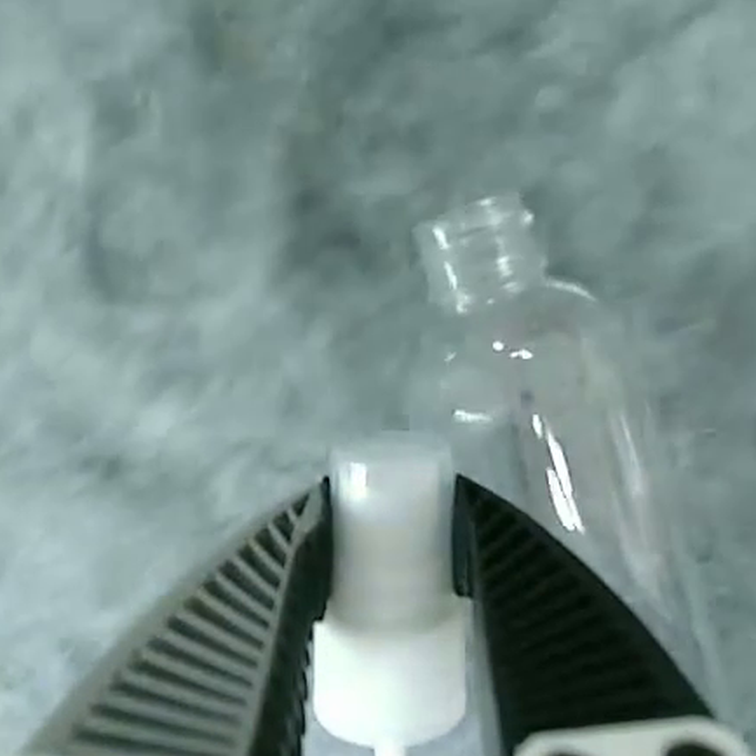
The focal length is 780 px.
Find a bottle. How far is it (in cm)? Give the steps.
Position in the image: (532, 396)
Opposite edges: (420, 256), (703, 608)
Span in the image = sqrt((703 - 420)^2 + (608 - 256)^2) = 452 px
Real span: about 9.2 cm
Depth = focal length * real span / span in the image = 780 * 9.2 / 452 = 15.9 cm
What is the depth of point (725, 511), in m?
0.156
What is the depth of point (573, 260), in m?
0.141
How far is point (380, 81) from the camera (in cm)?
13.2
